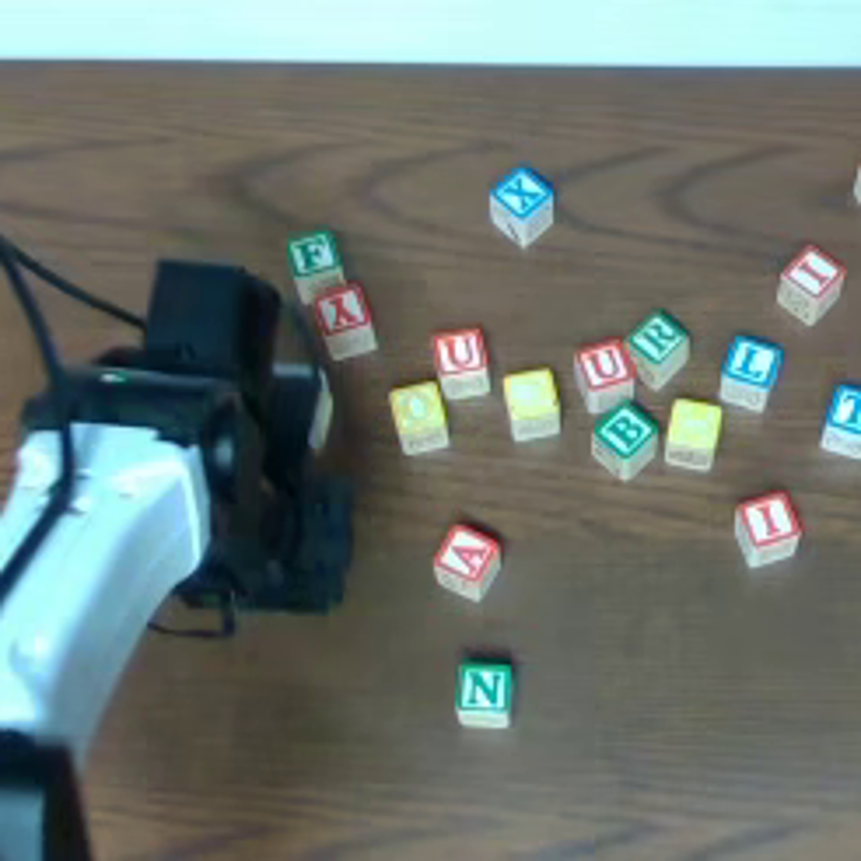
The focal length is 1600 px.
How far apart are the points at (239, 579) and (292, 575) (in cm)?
3.2
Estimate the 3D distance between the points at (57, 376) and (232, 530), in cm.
10.9
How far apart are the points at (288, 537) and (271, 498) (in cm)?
3.6
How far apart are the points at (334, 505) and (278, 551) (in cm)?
4.5
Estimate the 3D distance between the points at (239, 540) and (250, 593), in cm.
7.6
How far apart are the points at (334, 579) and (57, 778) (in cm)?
35.0
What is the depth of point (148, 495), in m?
0.58
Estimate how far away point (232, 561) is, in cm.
74.6
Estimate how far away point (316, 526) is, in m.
0.80
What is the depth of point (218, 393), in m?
0.64
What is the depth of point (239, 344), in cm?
71.4
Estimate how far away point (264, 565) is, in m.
0.77
